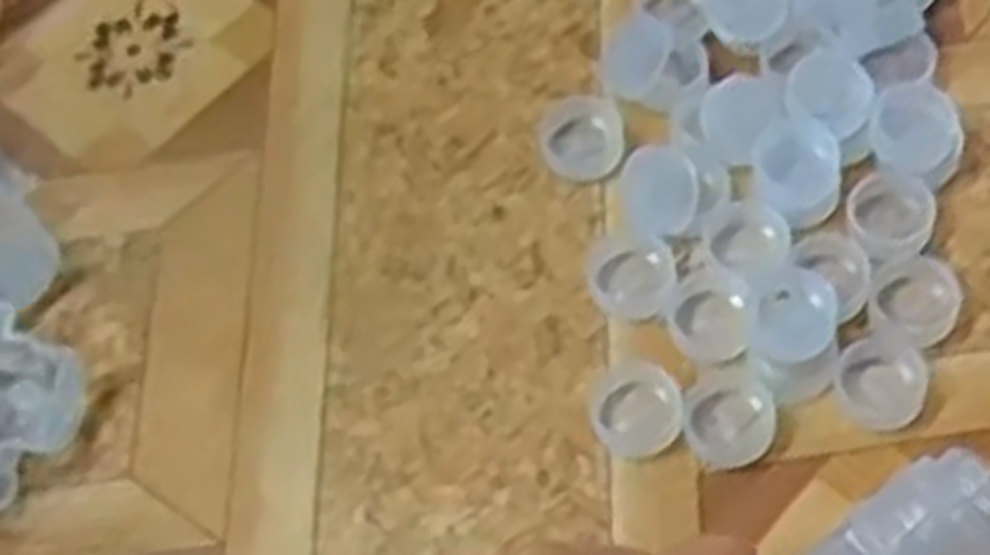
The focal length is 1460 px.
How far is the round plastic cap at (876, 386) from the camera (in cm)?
32.5
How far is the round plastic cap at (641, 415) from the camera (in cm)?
32.5
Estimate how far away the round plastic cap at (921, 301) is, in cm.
33.3
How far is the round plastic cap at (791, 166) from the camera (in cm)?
34.6
